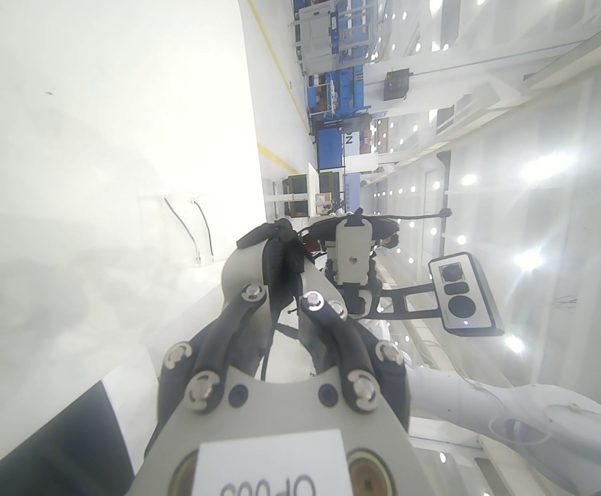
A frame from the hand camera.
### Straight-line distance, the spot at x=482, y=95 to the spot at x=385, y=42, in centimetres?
232.5

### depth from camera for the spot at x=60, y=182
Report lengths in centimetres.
16.1

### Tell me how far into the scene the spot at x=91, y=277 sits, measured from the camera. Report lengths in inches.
7.0

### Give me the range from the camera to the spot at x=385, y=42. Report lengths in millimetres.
4642

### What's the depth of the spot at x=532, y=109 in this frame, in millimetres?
3602

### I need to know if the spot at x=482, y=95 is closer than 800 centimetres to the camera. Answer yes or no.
yes

